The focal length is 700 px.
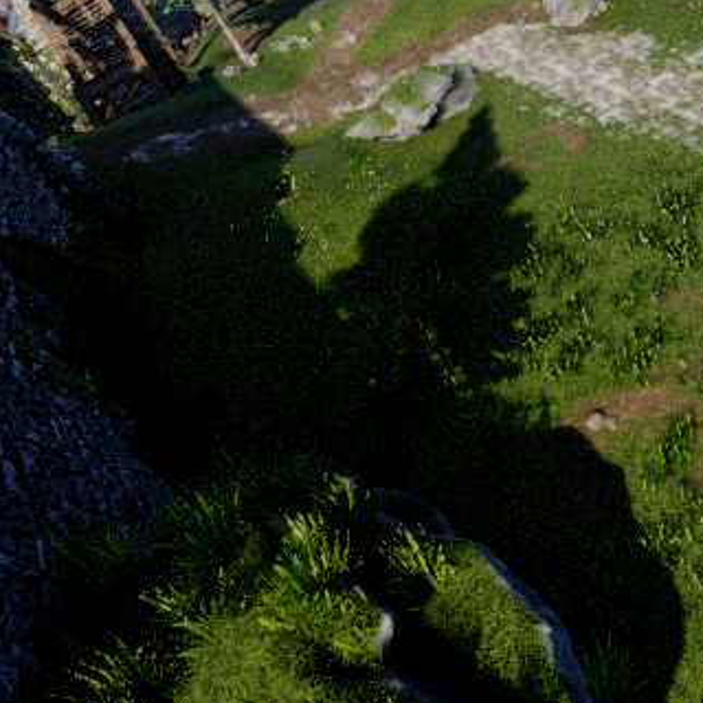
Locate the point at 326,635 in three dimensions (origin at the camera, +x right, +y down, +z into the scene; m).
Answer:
(-0.18, 2.55, 6.28)

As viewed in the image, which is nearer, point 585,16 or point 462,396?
point 462,396

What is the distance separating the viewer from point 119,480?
11.7m

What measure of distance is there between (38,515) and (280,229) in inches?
412

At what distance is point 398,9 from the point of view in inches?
1132

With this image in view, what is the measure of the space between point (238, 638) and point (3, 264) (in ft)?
35.1

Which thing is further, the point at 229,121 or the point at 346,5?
the point at 346,5

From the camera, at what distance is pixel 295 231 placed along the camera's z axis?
18.2 meters

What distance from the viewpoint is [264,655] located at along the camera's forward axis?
631 centimetres

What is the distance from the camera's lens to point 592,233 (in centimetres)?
1424

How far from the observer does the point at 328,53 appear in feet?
94.8

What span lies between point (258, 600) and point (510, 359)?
746 centimetres

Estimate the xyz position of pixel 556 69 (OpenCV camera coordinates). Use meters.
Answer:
(6.10, -8.20, 20.16)

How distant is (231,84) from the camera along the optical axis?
2998 cm

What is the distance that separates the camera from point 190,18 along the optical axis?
144 feet

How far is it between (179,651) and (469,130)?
16.7 metres

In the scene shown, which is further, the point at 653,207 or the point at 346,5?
the point at 346,5

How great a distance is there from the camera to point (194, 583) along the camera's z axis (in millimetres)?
7664

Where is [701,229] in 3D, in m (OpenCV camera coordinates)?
(6.77, -2.34, 12.73)

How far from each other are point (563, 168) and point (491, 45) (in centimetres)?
926

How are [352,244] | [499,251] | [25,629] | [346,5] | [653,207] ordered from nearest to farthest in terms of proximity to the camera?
[25,629] → [653,207] → [499,251] → [352,244] → [346,5]

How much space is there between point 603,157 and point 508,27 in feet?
33.8

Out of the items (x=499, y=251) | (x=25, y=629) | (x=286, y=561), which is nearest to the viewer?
(x=286, y=561)
